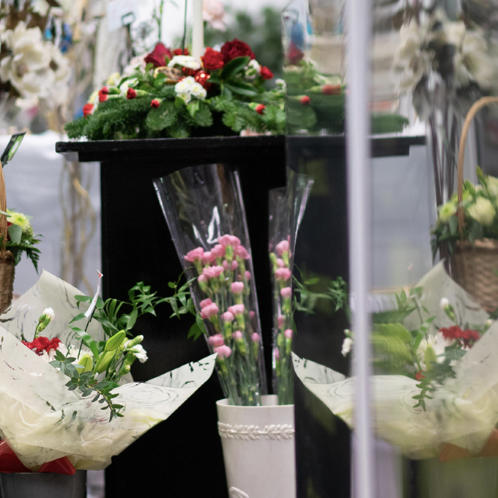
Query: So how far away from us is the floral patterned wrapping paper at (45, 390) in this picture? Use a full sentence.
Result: The depth of the floral patterned wrapping paper at (45, 390) is 5.5 feet.
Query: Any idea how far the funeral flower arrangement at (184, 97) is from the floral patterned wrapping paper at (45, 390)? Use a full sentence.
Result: The 3D distance between the funeral flower arrangement at (184, 97) and the floral patterned wrapping paper at (45, 390) comes to 2.5 feet.
